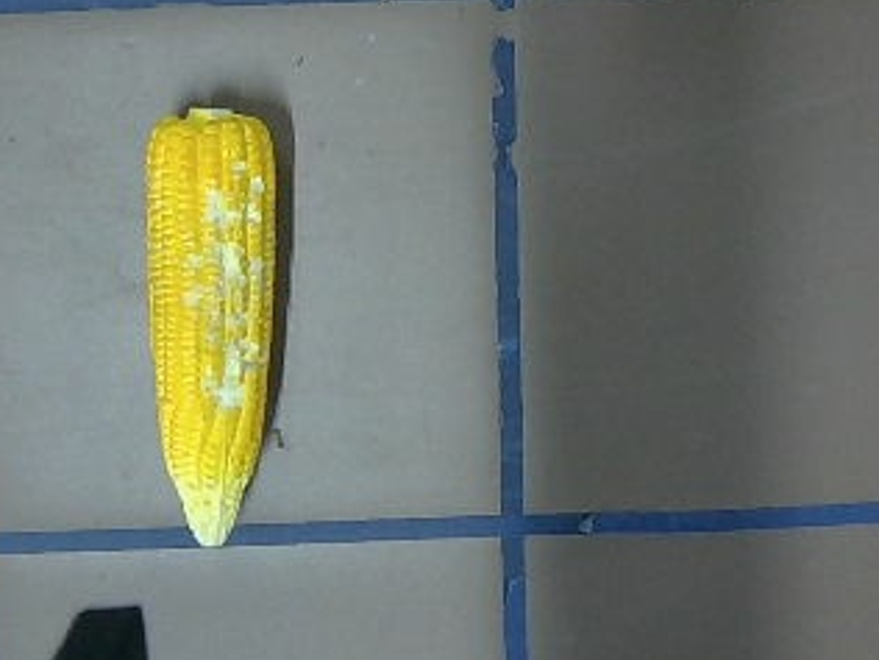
- real length of the corn at (210, 162)? Roughly is fine.
- approximately 18 cm
- I'd like to know the width of the corn at (210, 162). Roughly is fine.
- approximately 5 cm
